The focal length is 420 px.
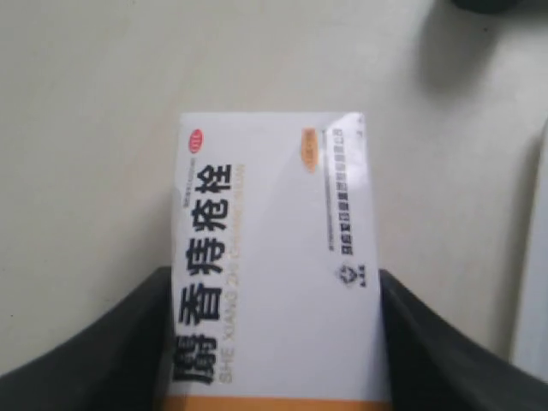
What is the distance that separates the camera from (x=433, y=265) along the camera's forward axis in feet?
0.452

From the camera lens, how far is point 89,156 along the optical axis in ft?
0.567

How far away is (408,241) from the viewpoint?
0.142 metres

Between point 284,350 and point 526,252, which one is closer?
point 284,350

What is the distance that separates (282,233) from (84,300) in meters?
0.086

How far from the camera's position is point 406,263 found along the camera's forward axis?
0.138 m

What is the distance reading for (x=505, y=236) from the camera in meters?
0.141

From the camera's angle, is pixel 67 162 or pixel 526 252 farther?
pixel 67 162

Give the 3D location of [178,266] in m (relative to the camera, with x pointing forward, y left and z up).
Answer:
(0.098, 0.022, -0.019)

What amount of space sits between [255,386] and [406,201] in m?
0.088

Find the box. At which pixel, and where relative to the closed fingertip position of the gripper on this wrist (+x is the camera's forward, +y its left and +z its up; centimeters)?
(274,273), offset (-2.2, 0.1, 1.2)

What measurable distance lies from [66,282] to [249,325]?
0.093 m

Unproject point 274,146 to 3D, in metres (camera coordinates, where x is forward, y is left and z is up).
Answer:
(0.111, -0.001, 0.010)

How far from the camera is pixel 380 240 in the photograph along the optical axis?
143 millimetres

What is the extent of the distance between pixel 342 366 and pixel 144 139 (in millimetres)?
131

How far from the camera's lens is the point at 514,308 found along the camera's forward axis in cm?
13.1

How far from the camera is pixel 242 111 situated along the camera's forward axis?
17.3 centimetres

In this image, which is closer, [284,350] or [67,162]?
[284,350]
